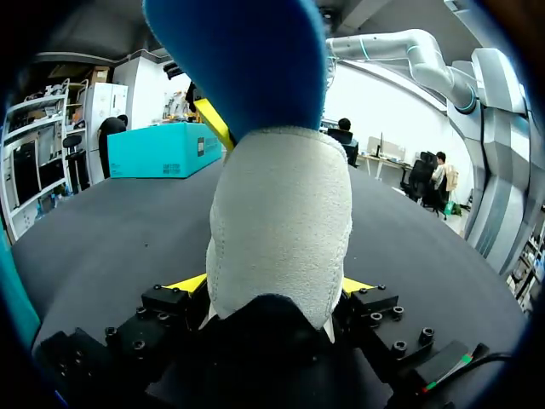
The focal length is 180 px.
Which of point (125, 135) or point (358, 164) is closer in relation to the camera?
point (125, 135)

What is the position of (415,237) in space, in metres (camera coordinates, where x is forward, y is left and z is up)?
(0.233, -0.246, -0.049)

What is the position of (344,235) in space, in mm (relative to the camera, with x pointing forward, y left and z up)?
(67, -29, -11)

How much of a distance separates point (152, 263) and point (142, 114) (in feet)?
12.064

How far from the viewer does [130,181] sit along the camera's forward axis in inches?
14.93

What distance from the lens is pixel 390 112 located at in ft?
8.663

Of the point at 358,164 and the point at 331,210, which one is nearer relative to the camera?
the point at 331,210

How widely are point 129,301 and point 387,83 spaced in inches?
167.23

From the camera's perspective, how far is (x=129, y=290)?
0.107 m

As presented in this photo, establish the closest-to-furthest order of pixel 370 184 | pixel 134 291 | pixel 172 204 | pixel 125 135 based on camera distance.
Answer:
pixel 134 291 → pixel 172 204 → pixel 125 135 → pixel 370 184

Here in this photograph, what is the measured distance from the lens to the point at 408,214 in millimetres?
331

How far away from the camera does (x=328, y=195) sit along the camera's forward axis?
6.5 cm

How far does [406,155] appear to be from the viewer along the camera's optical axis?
9.768ft

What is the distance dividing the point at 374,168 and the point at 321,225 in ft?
11.132

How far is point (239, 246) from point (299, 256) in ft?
0.071

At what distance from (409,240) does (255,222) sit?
0.282 metres

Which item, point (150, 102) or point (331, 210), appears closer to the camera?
point (331, 210)

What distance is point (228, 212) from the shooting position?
66mm

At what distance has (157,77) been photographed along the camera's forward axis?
7.653ft

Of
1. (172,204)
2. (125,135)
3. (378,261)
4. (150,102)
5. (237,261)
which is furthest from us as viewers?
(150,102)

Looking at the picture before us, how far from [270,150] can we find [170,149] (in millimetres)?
414

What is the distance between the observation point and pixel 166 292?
0.072m

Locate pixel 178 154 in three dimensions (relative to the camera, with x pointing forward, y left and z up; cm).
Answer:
(38.2, 22.5, 13.1)
